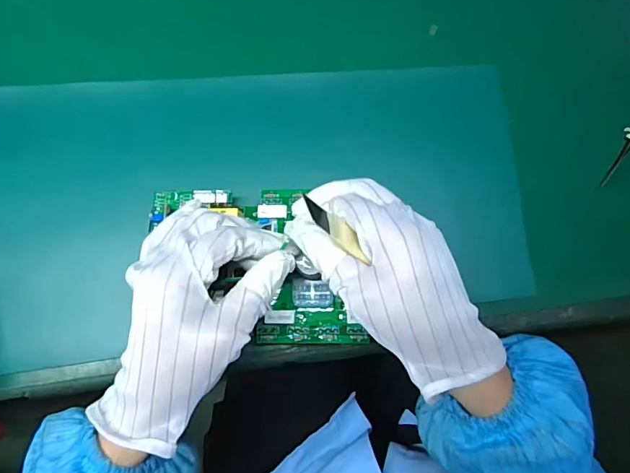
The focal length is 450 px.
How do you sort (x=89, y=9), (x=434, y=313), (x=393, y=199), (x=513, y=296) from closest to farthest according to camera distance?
(x=434, y=313) → (x=393, y=199) → (x=513, y=296) → (x=89, y=9)

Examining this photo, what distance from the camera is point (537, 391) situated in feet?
0.879

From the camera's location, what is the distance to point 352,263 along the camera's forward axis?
0.850 feet

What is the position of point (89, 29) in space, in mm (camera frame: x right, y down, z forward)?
(-231, -213, 480)

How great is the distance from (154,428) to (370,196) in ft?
0.581

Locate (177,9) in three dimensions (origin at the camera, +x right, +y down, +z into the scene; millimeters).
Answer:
(-150, -251, 509)

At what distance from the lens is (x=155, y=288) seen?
0.250m

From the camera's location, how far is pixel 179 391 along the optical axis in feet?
0.806

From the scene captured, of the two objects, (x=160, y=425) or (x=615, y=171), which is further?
(x=615, y=171)

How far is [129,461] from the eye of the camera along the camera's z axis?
0.859 ft

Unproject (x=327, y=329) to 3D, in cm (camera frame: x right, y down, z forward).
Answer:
(1.0, 6.9, 33.6)

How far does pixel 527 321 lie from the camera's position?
384mm

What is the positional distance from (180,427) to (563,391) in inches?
8.90

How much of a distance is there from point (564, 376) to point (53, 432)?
314 mm

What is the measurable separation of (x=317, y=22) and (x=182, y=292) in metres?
0.415

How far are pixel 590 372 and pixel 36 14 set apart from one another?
162.6 cm

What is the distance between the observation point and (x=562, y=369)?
286mm

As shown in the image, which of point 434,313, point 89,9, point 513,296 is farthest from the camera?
point 89,9

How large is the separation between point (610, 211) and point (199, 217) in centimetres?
36.5

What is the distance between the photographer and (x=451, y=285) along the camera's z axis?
253 mm

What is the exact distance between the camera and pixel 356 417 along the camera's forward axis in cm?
47.3

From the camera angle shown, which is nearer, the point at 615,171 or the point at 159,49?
the point at 615,171
